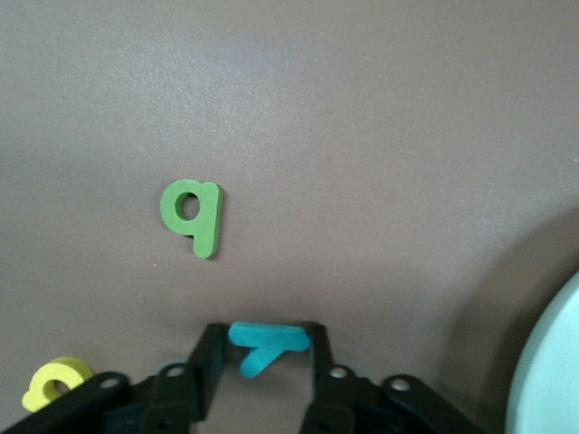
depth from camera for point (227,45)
15.5cm.
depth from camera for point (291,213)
15.7cm.
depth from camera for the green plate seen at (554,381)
14.7cm.
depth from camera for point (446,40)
15.6cm.
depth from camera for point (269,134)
15.6cm.
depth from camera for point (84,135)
15.6cm.
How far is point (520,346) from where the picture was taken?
Roughly 15.7cm from the viewpoint.
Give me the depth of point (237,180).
Looks like 15.6cm.
